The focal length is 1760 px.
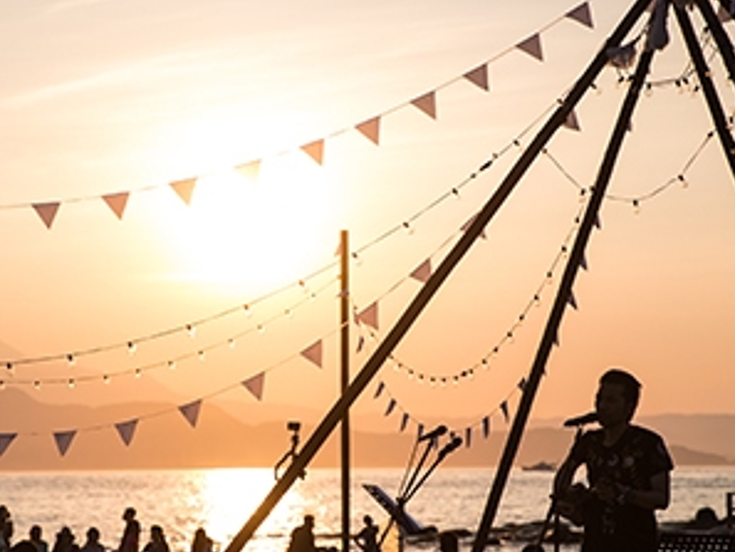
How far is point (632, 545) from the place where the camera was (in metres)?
10.7

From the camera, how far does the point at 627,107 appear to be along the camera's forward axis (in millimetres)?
14803

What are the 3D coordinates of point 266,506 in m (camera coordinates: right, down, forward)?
(-0.73, 1.66, 12.62)

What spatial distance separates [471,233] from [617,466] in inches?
129

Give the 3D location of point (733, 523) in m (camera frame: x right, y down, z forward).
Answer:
(2.93, 1.99, 14.32)

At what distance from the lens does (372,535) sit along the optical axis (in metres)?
12.9

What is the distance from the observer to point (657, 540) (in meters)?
11.1

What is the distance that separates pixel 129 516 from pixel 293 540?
3.30 meters

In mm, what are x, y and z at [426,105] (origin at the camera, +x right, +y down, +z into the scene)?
(499, -1446, 15001)

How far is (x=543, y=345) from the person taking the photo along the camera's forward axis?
600 inches

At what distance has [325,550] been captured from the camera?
29.9 meters

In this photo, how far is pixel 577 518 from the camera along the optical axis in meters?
10.6

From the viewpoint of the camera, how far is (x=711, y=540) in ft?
39.0

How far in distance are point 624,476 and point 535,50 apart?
521 cm

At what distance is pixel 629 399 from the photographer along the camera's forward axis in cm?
1071
